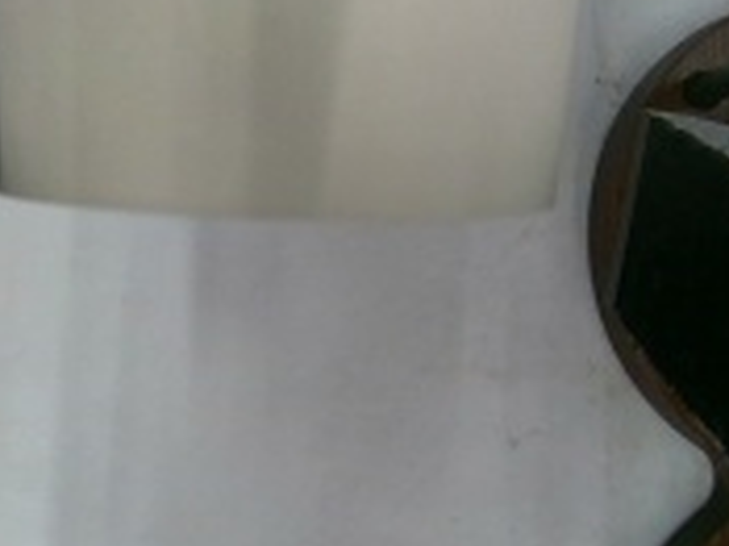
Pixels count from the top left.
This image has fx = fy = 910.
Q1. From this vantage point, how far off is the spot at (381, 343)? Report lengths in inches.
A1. Around 7.9 inches.

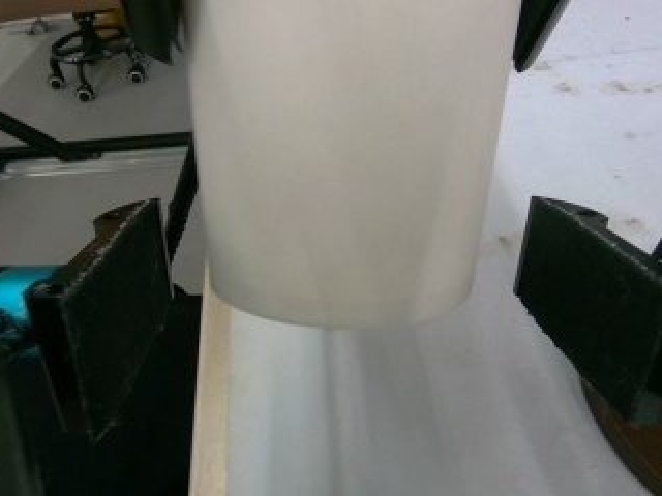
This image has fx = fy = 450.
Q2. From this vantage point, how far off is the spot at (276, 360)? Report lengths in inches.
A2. Around 7.6 inches.

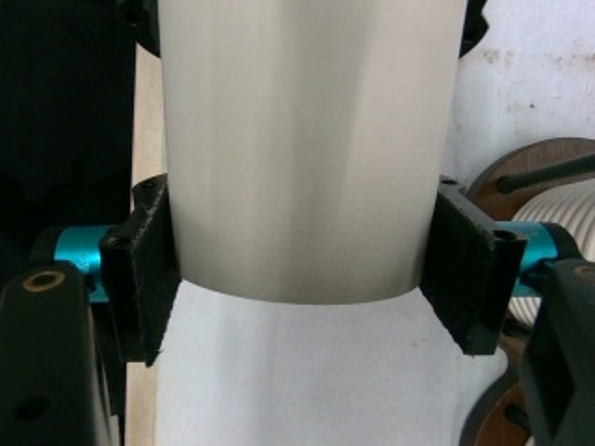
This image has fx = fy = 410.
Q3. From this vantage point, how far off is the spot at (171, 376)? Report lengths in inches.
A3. Around 7.3 inches.

